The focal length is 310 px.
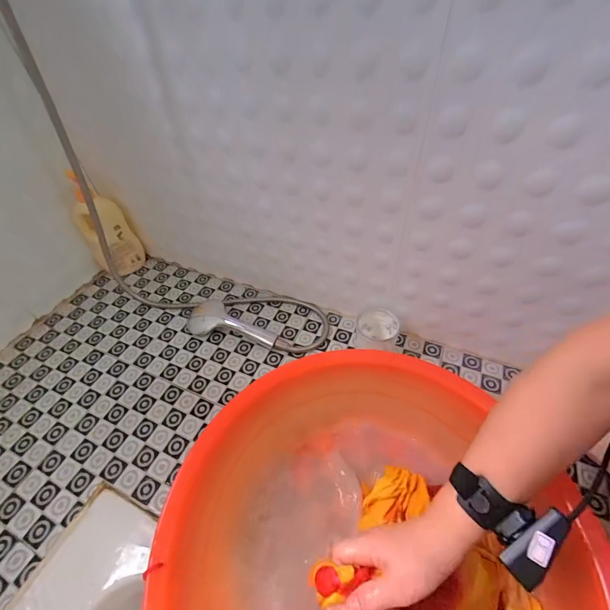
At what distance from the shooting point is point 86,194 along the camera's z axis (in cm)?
57.0

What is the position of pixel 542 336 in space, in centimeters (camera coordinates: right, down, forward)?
(38.9, 5.2, 51.3)

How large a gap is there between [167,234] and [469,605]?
0.814 metres

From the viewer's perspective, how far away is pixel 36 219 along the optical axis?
2.338ft

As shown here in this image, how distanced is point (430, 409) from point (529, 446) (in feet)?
0.712

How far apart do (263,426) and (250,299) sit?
0.332 meters

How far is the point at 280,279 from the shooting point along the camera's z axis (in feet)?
2.320

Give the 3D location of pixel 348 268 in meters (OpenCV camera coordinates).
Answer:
(0.084, -0.070, 0.603)

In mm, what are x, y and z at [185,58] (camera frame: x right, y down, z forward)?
(-175, -359, 458)

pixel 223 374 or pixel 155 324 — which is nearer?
pixel 223 374

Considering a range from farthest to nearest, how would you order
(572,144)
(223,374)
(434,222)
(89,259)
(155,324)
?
(89,259) > (155,324) > (223,374) > (434,222) > (572,144)

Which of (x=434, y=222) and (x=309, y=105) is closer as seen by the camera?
(x=309, y=105)

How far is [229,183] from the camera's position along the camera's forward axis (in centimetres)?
58.7

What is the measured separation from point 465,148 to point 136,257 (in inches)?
30.55

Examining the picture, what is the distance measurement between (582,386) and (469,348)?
1.176 ft

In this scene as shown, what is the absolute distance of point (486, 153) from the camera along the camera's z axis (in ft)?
1.219

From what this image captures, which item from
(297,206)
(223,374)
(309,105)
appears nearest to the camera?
(309,105)

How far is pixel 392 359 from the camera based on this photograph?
1.553ft

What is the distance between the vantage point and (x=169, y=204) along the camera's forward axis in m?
0.695

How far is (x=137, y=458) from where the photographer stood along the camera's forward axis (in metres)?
0.529

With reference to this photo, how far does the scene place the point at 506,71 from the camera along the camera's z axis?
0.310m

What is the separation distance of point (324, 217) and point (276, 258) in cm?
16.9

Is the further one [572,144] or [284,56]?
[284,56]
